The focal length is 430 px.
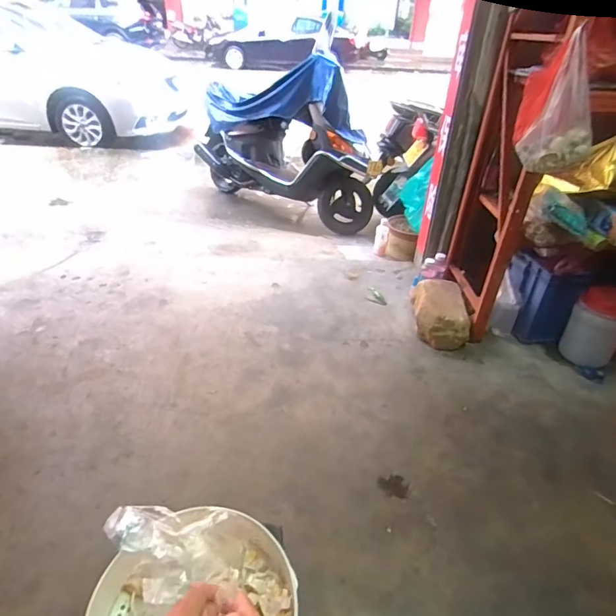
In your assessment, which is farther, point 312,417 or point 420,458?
point 312,417

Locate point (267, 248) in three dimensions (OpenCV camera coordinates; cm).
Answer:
(-24.3, -35.8, 256.5)

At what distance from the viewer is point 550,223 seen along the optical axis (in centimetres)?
140.0

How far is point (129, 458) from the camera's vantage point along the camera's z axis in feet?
3.991

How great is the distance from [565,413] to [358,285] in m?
1.031

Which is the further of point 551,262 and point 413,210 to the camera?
point 413,210

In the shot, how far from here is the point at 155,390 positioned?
145.5 centimetres

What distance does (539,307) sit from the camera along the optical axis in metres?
1.729

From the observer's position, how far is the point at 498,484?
122.0cm

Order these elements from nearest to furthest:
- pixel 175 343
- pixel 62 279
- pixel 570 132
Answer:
pixel 570 132, pixel 175 343, pixel 62 279

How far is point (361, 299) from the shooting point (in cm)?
203.1

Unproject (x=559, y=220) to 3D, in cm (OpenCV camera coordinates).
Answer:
(80.8, -28.1, 137.4)

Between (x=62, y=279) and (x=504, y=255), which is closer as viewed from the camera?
(x=504, y=255)

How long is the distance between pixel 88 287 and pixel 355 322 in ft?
4.176

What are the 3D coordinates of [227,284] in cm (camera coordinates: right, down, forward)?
(-38.9, -11.4, 207.5)

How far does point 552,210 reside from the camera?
1.376 meters

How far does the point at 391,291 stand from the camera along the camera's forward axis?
2.110 metres

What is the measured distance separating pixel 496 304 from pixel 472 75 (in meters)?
0.910

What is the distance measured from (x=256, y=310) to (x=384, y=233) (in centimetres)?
115.7

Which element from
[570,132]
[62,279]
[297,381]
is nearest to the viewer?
[570,132]

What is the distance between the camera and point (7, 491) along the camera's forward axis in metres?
1.131

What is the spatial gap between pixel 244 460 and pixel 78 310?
1.128 m

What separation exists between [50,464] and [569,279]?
6.214 ft
